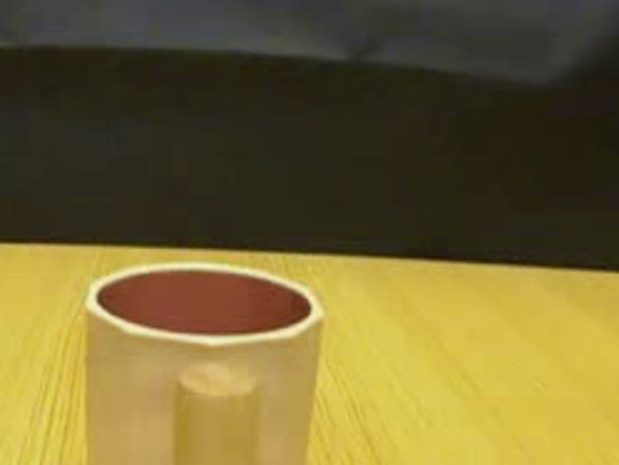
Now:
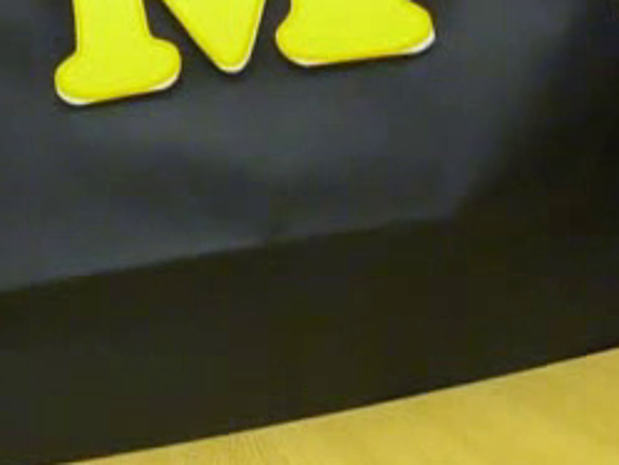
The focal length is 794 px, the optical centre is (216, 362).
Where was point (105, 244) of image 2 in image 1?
[180, 33]
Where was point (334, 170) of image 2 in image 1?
[443, 13]
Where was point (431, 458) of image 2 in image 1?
[472, 325]
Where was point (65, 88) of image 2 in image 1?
out of view
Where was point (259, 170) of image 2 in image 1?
out of view
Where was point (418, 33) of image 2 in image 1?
out of view
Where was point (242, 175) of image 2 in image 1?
out of view
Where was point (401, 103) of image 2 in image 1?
out of view
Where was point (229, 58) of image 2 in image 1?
out of view
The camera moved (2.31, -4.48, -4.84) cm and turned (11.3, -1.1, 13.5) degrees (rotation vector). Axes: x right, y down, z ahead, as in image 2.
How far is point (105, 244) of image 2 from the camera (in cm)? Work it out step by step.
Same point in image 1: (180, 33)
Lens distortion: too large to triangulate
Depth: about 63.3 cm
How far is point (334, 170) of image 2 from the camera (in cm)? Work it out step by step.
Same point in image 1: (443, 13)
Lens distortion: too large to triangulate
Depth: about 63.0 cm
